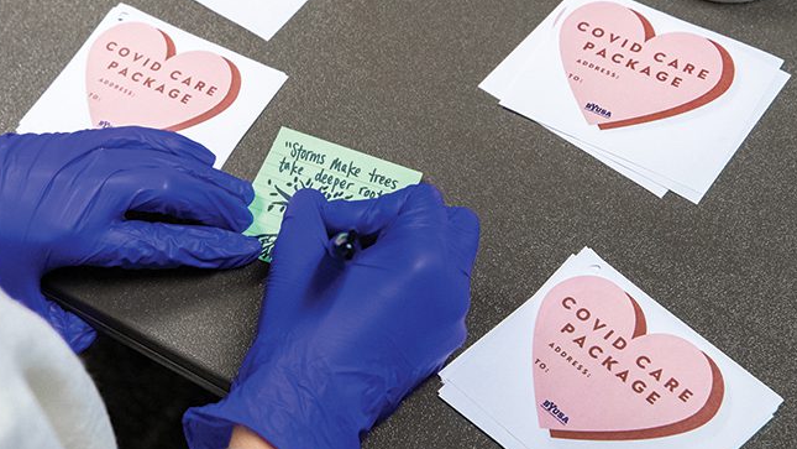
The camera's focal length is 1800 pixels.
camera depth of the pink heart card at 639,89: 87.2 centimetres
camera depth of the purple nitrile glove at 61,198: 83.8 centimetres
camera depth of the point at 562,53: 88.9 centimetres
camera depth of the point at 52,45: 92.5 centimetres
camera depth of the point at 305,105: 88.4 centimetres
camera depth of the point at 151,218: 85.2 centimetres
